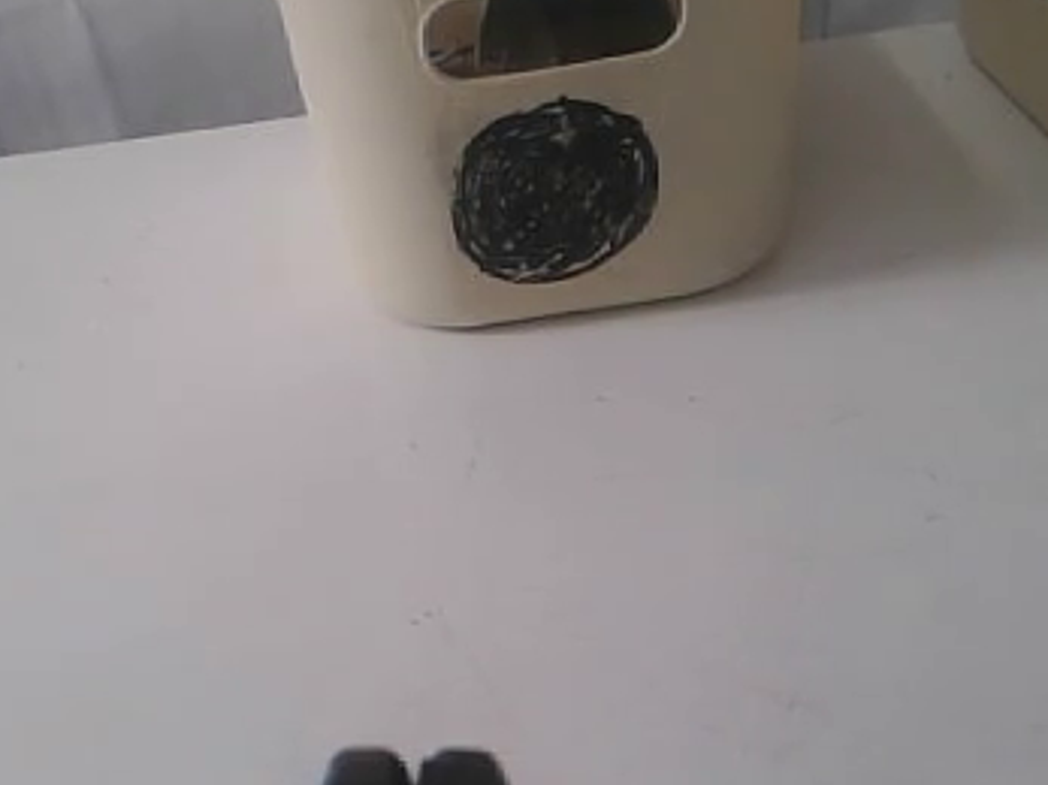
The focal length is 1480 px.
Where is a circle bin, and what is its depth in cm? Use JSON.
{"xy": [611, 173], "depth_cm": 47.0}
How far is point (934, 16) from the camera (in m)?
0.731
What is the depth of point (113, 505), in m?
0.463
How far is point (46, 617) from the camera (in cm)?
42.0
